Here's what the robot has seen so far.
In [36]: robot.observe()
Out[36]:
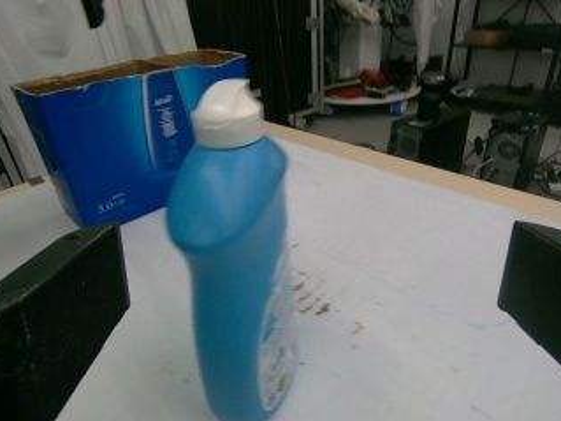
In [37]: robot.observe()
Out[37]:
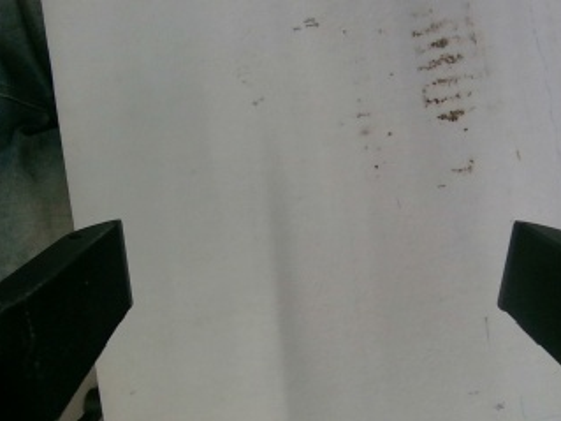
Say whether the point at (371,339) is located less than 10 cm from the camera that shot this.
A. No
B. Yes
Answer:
A. No
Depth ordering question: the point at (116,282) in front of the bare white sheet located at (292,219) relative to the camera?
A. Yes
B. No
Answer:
A. Yes
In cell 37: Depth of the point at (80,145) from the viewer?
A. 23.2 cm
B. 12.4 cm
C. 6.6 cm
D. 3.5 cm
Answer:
A. 23.2 cm
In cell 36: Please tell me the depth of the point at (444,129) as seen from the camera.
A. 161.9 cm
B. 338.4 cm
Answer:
A. 161.9 cm
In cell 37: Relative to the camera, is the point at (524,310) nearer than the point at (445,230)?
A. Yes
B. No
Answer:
A. Yes
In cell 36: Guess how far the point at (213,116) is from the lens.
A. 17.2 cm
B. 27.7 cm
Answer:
A. 17.2 cm
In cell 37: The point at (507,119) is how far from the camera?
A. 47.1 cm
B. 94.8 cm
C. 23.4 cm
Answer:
C. 23.4 cm
